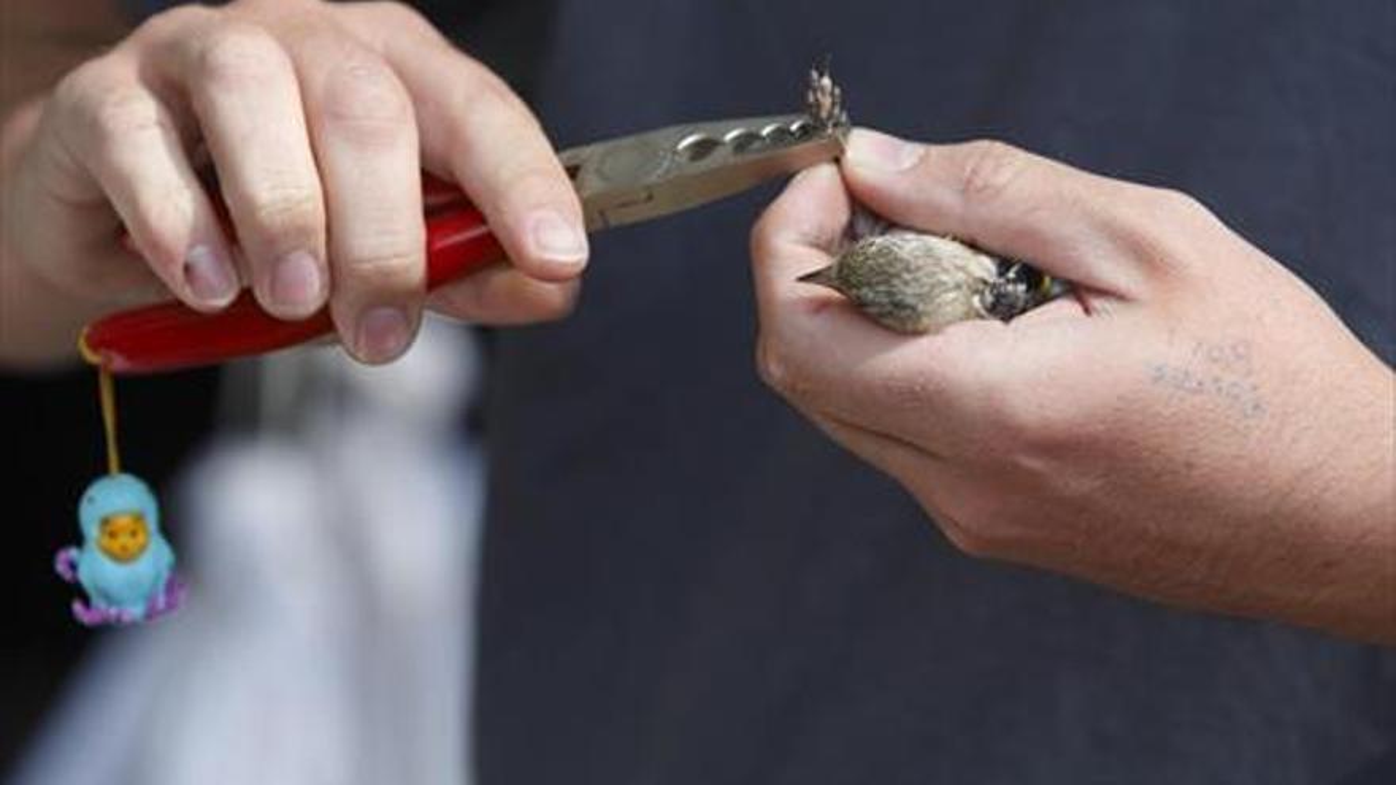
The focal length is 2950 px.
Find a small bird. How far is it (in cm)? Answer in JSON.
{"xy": [930, 279], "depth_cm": 58.0}
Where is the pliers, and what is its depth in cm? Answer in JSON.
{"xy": [473, 246], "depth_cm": 63.8}
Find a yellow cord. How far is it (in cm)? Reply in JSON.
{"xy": [108, 417], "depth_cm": 69.8}
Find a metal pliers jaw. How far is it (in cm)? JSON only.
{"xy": [692, 165], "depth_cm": 62.1}
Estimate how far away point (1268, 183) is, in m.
0.663
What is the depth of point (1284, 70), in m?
0.662
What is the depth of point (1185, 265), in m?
0.586
